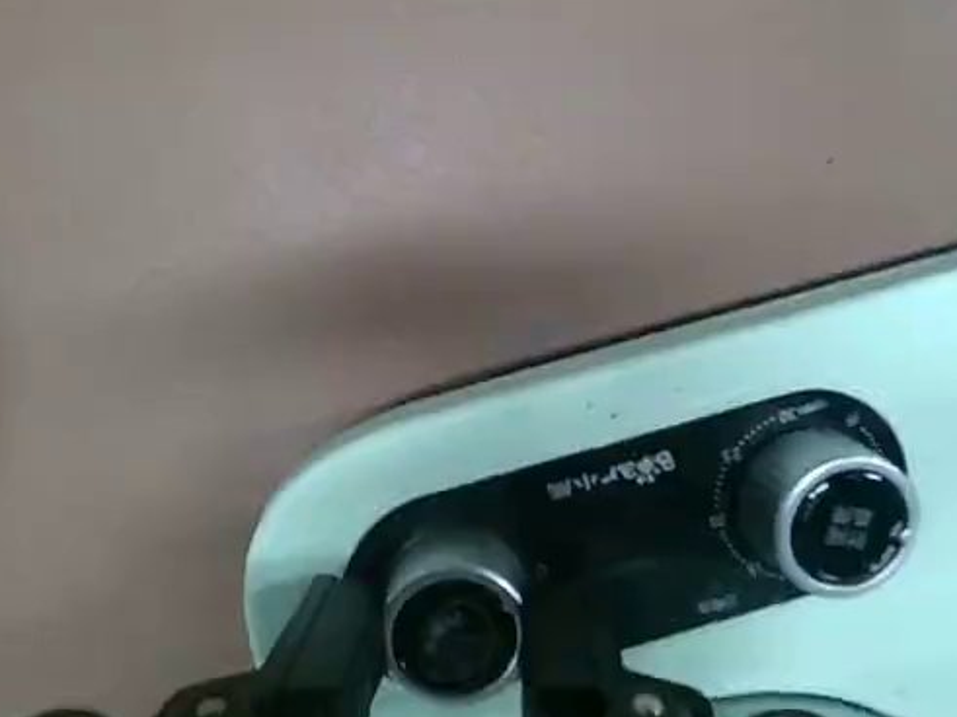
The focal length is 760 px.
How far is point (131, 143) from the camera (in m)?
0.20
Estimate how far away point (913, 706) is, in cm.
18.8
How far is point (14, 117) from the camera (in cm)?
19.6
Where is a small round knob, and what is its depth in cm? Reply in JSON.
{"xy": [825, 503], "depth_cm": 15.4}
